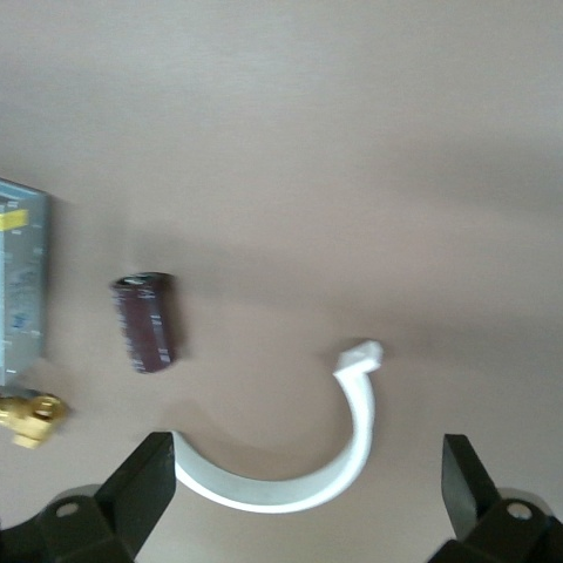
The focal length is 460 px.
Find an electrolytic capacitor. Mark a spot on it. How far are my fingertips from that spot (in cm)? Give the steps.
Where the fingertips would meet: at (308, 458), depth ≈ 16.4 cm
Electrolytic capacitor: at (146, 321), depth ≈ 29.0 cm
Ahead = object depth − fingertip depth = 29.0 − 16.4 = 12.6 cm
Right of the fingertips ≈ -11.2 cm
Down from the fingertips ≈ -4.0 cm
Distance = √(ahead² + right² + down²) = √(12.6² + (-11.2)² + (-4.0)²) = 17.3 cm
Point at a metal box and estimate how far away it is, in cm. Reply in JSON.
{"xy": [2, 276], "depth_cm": 27.5}
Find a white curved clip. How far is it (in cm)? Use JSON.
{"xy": [298, 496], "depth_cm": 33.4}
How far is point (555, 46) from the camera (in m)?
0.232
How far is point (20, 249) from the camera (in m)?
0.282
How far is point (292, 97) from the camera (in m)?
0.255
